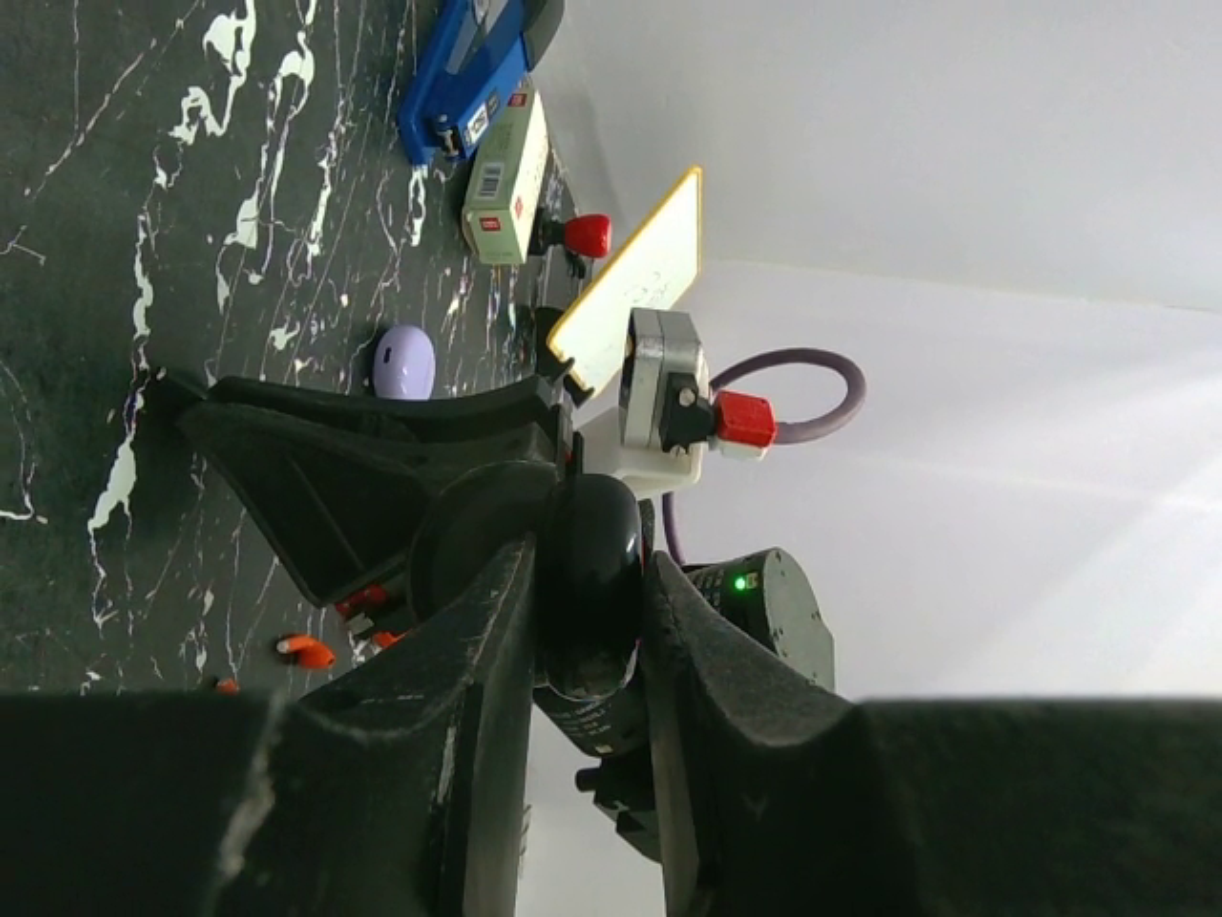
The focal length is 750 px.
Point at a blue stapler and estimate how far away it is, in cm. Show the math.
Location: (485, 42)
Edge pixels: (424, 55), (512, 92)
Size in the image = √((512 - 424)² + (92 - 55)²) = 95 px
Physical size ≈ 5.1 cm
Distance from the camera = focal length × physical size / size in the image = 750 × 5.1 / 95 = 40.3 cm
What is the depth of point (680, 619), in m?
0.101
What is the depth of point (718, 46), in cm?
59.5
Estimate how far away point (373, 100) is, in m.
0.362
